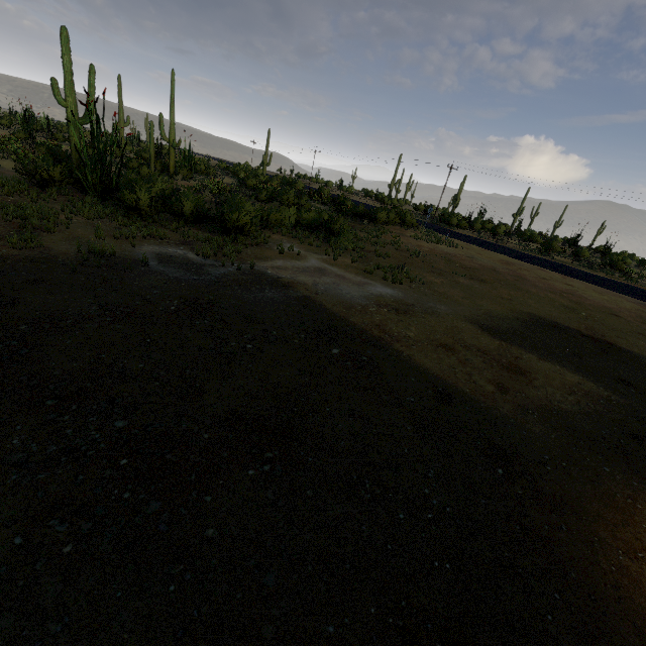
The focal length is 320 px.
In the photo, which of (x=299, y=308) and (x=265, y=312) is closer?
(x=265, y=312)

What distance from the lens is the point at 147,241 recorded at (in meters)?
13.1

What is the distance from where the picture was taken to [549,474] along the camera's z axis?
5270mm

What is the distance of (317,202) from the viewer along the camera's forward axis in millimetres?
39844

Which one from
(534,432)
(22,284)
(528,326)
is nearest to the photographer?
(534,432)

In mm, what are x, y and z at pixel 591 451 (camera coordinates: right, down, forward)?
(5120, 2450, 6148)

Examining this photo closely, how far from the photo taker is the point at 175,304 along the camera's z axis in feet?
27.1

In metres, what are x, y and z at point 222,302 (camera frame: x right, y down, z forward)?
(-2.82, -0.58, 9.06)

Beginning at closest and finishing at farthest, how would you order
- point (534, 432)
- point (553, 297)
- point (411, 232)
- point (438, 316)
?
point (534, 432)
point (438, 316)
point (553, 297)
point (411, 232)

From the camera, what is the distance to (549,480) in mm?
5145

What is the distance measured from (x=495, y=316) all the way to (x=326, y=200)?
3158cm

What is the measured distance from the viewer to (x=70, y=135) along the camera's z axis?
17.8 meters

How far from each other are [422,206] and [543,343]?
61.9m

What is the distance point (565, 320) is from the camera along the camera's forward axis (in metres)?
14.4

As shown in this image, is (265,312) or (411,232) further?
(411,232)

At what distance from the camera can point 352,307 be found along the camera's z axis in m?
10.8

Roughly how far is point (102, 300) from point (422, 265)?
1647 centimetres

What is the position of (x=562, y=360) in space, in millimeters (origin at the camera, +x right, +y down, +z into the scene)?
(7375, 1165, 9938)

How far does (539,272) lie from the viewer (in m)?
25.1

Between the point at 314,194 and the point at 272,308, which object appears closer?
the point at 272,308

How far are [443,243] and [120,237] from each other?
989 inches

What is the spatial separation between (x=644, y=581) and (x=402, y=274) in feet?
44.5

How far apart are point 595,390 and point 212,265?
12.4 meters
